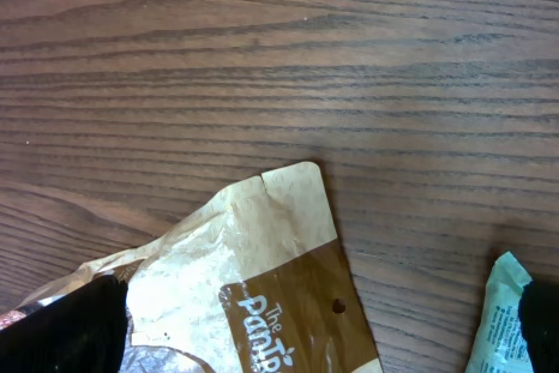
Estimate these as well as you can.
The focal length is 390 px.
1. Looking at the gripper, is the brown snack bag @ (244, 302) off to its left or its right?
left
2. how far forward along the approach axis is the brown snack bag relative to the finger tips
Give it in centimeters.
around 6.3 centimeters
